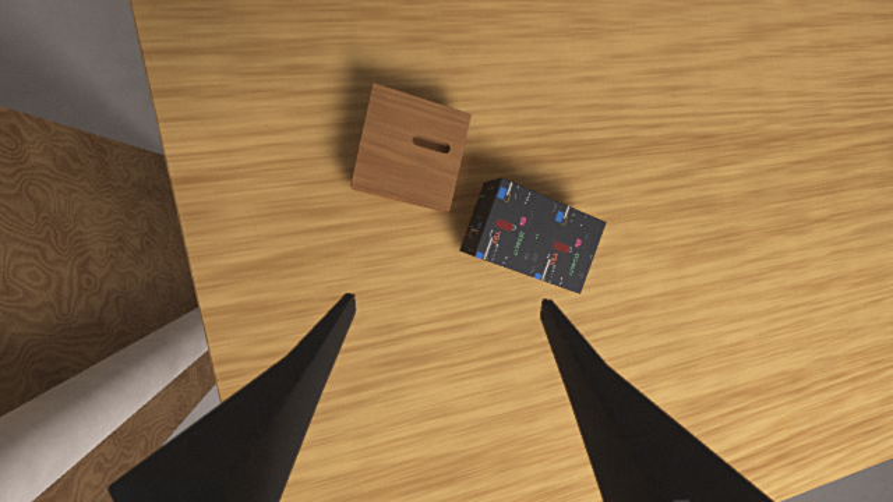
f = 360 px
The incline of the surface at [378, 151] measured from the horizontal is 0 degrees.
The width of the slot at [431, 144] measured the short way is 0.8 centimetres.
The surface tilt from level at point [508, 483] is 0 degrees.
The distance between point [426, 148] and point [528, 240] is 10.2 centimetres.
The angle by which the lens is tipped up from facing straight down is 14 degrees.
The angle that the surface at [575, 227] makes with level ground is 0 degrees.
